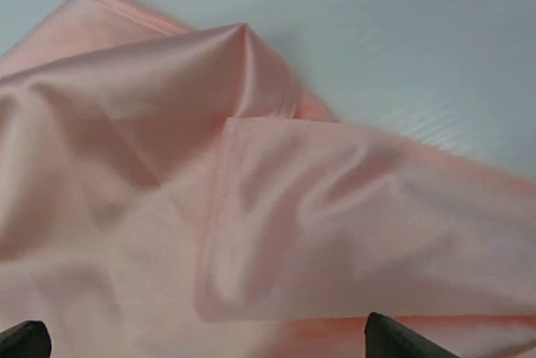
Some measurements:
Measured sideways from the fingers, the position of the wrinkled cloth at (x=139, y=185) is 4 cm left.
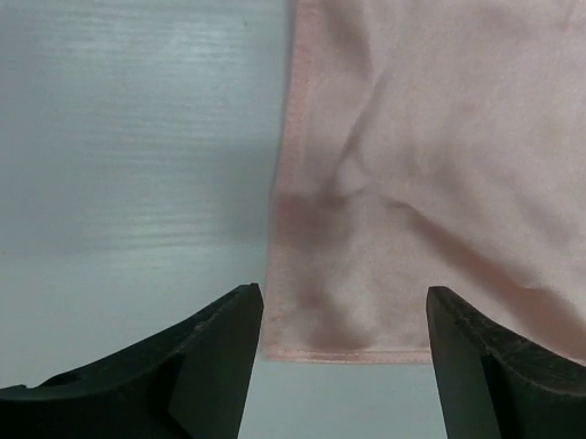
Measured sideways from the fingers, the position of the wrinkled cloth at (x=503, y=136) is 7 cm right.
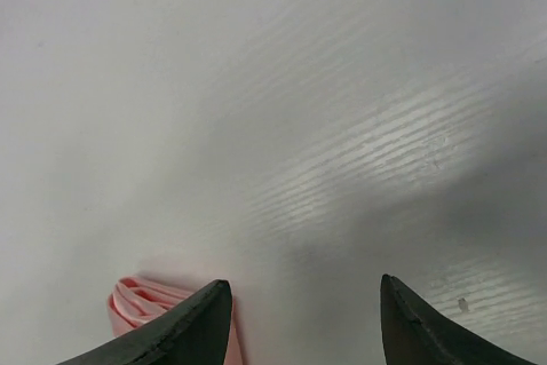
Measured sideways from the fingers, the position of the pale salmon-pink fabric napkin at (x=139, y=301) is 9 cm left.
